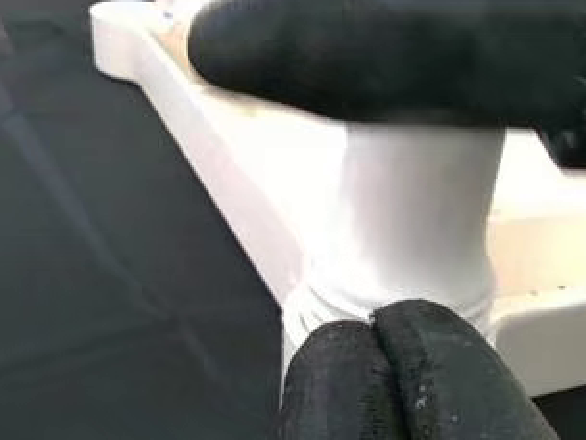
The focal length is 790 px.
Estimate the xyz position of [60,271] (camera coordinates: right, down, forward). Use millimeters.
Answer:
(-68, 16, 233)

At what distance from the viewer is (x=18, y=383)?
187 millimetres

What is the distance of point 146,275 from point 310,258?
0.244 feet

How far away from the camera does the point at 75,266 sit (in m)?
0.236

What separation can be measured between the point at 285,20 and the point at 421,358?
0.062 meters

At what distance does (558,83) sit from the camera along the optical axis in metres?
0.119

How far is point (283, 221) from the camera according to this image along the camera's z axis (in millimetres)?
210

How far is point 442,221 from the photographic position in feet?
0.460

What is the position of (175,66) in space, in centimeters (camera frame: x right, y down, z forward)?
(-4.9, -6.4, 33.7)

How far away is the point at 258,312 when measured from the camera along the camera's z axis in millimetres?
218

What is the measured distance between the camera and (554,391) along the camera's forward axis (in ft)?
0.644

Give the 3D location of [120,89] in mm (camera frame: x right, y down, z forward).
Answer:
(-83, -62, 383)

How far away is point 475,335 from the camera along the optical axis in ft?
0.267

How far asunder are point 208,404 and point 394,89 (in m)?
0.095

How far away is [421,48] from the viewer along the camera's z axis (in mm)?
113

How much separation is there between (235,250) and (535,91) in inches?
5.69

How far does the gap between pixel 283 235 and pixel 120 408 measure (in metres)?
0.062
